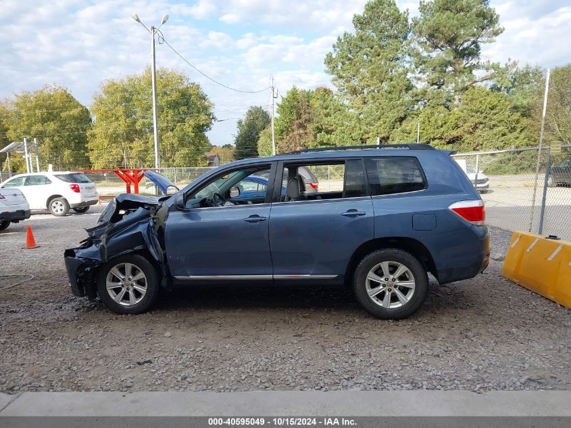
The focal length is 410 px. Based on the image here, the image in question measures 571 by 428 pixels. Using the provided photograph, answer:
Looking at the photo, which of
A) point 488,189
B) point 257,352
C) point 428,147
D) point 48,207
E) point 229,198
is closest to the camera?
point 257,352

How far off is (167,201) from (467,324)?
347 centimetres

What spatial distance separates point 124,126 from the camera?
134 feet

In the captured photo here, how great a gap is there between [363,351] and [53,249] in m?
7.52

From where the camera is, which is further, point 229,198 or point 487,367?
point 229,198

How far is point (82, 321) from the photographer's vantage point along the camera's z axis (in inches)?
177

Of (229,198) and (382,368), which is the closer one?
(382,368)

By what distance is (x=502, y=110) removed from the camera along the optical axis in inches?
1431

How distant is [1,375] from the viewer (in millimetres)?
3371

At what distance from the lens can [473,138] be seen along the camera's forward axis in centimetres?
3722

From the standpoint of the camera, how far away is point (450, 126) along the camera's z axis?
122 ft

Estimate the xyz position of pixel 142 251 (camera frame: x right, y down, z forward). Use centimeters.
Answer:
(-158, 41, 455)

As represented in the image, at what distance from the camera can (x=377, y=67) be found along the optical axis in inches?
1474

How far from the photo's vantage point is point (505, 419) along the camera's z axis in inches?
104

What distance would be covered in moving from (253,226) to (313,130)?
4347cm

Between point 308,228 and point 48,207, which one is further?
point 48,207

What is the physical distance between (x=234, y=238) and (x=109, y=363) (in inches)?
63.8

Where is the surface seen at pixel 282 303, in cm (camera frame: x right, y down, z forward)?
(-4, 107, 492)

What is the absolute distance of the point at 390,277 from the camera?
4.20 meters

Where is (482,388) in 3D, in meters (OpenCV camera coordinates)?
(1.44, 1.27, 3.00)

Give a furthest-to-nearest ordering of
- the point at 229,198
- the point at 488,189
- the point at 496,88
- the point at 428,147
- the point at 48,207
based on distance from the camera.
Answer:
1. the point at 496,88
2. the point at 48,207
3. the point at 488,189
4. the point at 229,198
5. the point at 428,147

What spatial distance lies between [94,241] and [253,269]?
1.86 m

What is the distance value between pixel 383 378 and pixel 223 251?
6.71 ft
